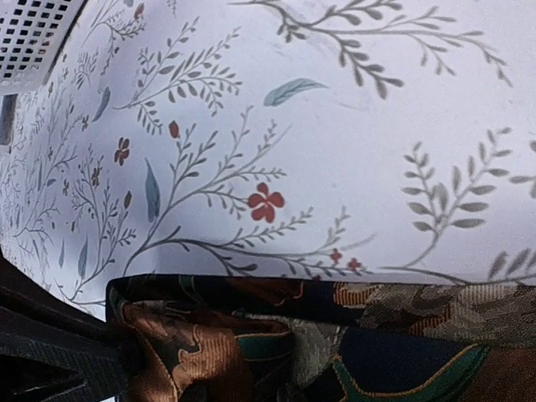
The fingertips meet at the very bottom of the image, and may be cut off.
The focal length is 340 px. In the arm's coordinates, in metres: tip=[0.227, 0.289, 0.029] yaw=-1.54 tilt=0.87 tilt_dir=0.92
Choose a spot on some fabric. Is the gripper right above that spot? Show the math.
Fabric: pixel (408, 394)
Spot straight below the gripper: (281, 376)
Error right in the image ≈ 0.047 m
Error up in the image ≈ 0.009 m (measured in the arm's xy plane; from this camera angle, the point appears below the landing spot)
Image right, in the arm's axes = (cos(yaw), sin(yaw)) = (cos(-1.54), sin(-1.54)) = (0.031, -1.000)
Image up, in the arm's axes = (-sin(yaw), cos(yaw)) = (1.000, 0.031)
Move = error right × image right + error up × image up = 0.047 × (0.031, -1.000) + 0.009 × (1.000, 0.031) = (0.010, -0.047) m
New position = tip + move = (0.227, 0.289) + (0.010, -0.047) = (0.237, 0.242) m
Distance to move = √(0.010² + (-0.047)²) = 0.048 m
Lined up (within 0.02 m)? 0.048 ≥ 0.02, so no
